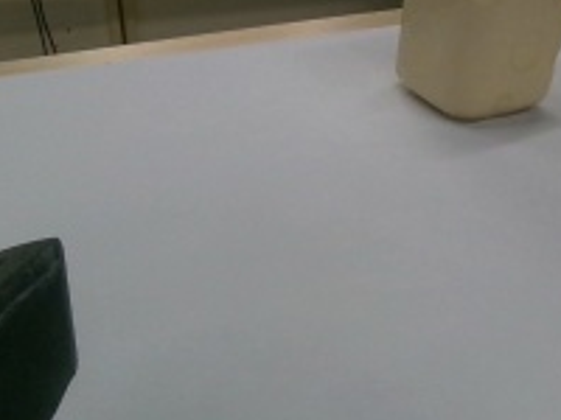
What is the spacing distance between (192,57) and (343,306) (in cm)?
27.9

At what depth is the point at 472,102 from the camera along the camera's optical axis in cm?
36.4

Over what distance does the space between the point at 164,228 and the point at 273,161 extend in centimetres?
8.0

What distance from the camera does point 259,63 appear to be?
17.71 inches

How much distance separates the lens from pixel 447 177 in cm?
32.3

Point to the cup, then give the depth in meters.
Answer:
(492, 12), 0.332 meters

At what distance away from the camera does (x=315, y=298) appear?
0.244 m

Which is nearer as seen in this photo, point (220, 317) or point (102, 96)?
point (220, 317)

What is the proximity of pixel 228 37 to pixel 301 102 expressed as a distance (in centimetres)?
19.5

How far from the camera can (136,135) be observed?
35.4 cm

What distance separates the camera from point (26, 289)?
0.080 metres

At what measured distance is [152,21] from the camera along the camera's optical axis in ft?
5.130

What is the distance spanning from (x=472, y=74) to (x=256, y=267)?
0.186 meters

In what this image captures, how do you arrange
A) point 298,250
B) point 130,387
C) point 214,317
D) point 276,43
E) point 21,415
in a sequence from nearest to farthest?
point 21,415 < point 130,387 < point 214,317 < point 298,250 < point 276,43

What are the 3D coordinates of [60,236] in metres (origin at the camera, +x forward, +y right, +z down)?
(0.275, -0.099, 0.012)

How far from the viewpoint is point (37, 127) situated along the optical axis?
1.177ft

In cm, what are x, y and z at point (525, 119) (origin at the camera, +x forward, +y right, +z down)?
(38.6, 15.7, -5.8)

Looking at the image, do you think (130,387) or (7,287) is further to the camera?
(130,387)
